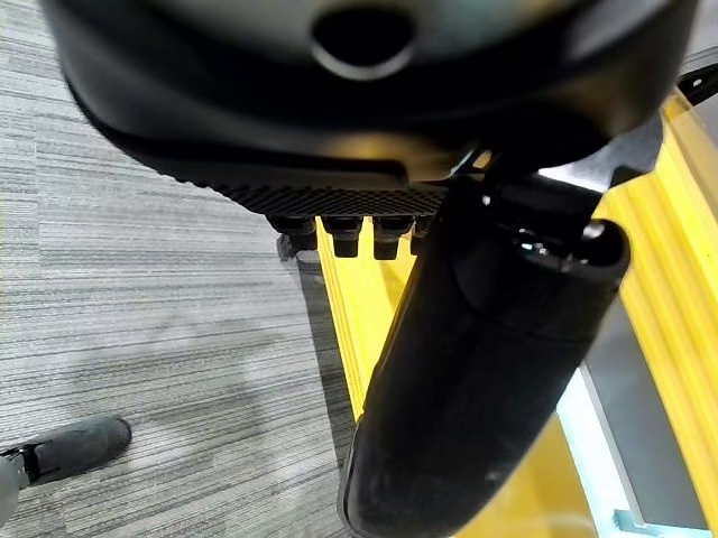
- How far does pixel (202, 491) lie from the point of view of this shot?
- about 52.7 centimeters
- Which is nearer to the camera, would you say: pixel (190, 386) or pixel (533, 352)?
- pixel (533, 352)
- Where along the depth axis is pixel (646, 152), counting from the camera?
- about 6.2 centimeters
- Are the camera and pixel (165, 413) separated by more than 20 centimeters? (yes/no)
- yes
- What depth does the camera see pixel (198, 326) at?
- about 59.1 centimeters
